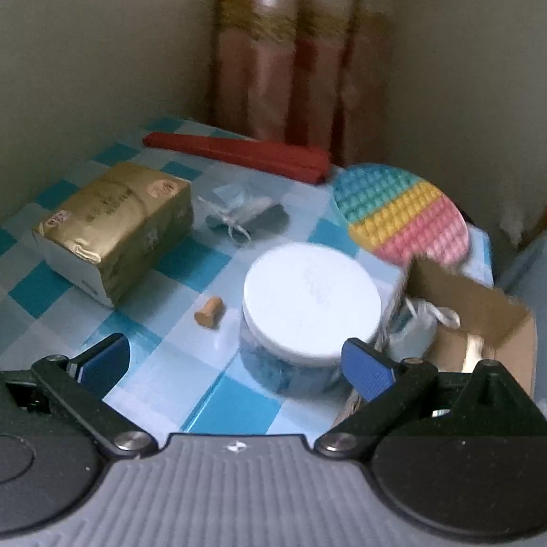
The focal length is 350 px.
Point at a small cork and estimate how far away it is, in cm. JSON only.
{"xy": [206, 312], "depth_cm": 28.9}
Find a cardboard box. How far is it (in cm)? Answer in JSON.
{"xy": [478, 312], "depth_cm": 26.0}
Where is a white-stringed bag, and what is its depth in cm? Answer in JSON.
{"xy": [417, 325], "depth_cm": 23.6}
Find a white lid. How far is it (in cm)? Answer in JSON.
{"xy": [312, 298], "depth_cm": 23.3}
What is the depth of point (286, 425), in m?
0.237
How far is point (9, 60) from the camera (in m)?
0.281
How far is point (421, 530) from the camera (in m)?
0.031
